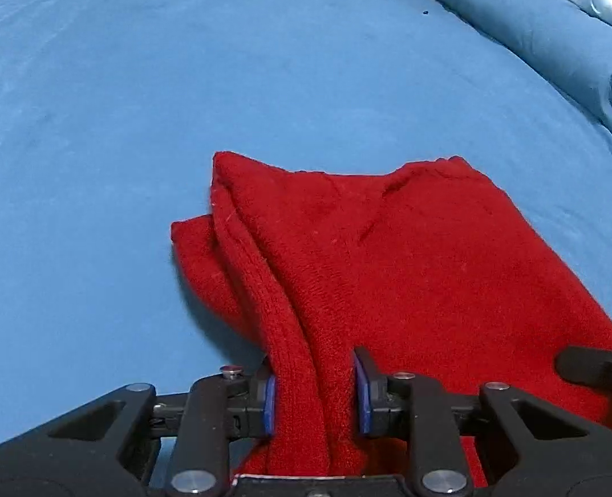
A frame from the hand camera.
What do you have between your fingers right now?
A piece of red fabric.
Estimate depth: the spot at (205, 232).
190mm
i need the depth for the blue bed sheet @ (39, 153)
237mm
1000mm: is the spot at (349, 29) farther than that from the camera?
nope
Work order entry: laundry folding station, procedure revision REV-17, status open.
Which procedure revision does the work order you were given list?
The work order lists procedure revision REV-17.
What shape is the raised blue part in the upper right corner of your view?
It is long and rounded, like a roll or a padded edge.
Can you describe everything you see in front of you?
My black gripper is at the bottom of the view, with a piece of soft red fabric bunched between its fingers. Beneath it is a broad, smooth blue cloth surface. In the upper right, there is a raised, rounded blue edge or roll.
